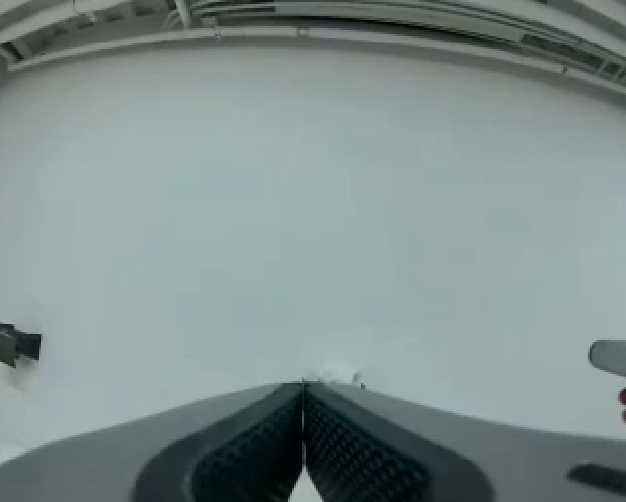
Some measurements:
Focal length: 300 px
[request] Looking at this photo, what's the depth of the spot at pixel 463,313?
[reply] It's roughly 87.5 cm from the lens.
[request] What's the spatial distance between the spot at pixel 463,313 and the spot at pixel 553,338?
[reply] They're about 36.3 cm apart.
[request] In this picture, how far from the camera is the spot at pixel 439,161?
[reply] It's about 102.2 cm away.
[request] Report the depth value at the spot at pixel 196,147.
[reply] About 103.0 cm from the camera.
